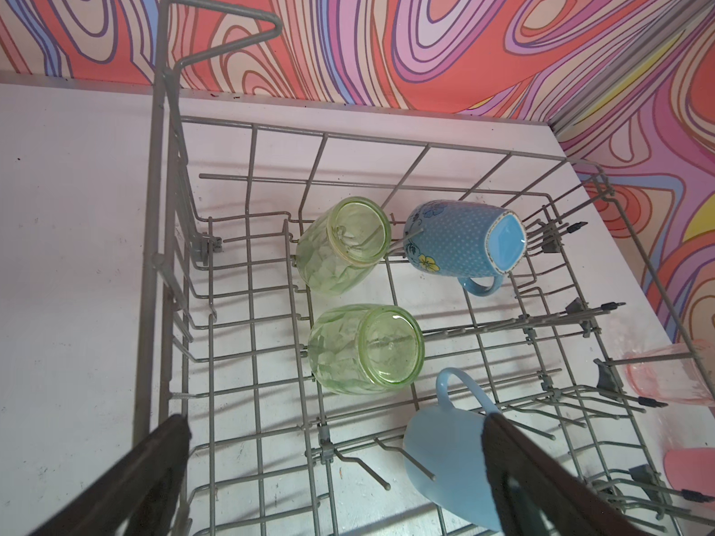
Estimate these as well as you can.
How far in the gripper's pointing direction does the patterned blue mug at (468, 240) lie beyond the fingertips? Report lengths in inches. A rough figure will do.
Still 8in.
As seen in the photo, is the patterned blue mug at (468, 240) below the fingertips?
No.
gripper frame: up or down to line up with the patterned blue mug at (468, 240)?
Shift down.
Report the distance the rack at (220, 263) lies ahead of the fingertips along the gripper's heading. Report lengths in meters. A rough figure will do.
0.26m forward.
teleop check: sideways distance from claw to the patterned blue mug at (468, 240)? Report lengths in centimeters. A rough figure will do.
13cm right or so.
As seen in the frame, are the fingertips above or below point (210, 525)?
The fingertips appear above point (210, 525) in the frame.
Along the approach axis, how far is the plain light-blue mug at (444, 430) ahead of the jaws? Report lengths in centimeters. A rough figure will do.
12cm or so.
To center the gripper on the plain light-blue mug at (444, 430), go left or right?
My answer: right.
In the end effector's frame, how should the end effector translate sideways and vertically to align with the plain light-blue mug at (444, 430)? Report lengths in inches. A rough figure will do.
Go 4in right and 6in down.
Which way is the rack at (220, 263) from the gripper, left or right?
Left, no doubt.
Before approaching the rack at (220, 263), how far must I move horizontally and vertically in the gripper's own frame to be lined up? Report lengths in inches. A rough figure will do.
You'd move 5in left and 3in down.
